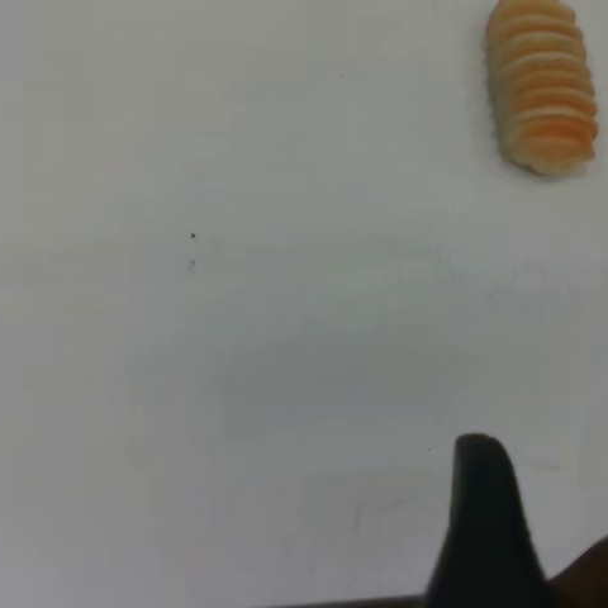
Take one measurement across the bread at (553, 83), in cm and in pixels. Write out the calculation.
Actual size ≈ 6.5 cm
Endpoints: (491, 92), (590, 78)
Size in pixels = √((590 − 491)² + (92 − 78)²) = 100 px
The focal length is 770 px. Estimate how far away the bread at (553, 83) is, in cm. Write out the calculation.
Depth = focal length × actual size ÷ size in pixels = 770 × 6.5 ÷ 100 = 50.0 cm
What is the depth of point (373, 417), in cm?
44.5
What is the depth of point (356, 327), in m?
0.471
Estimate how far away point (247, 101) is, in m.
0.549
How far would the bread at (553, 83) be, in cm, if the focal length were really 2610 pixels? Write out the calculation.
Depth = focal length × actual size ÷ size in pixels = 2610 × 6.5 ÷ 100 = 169.7 cm
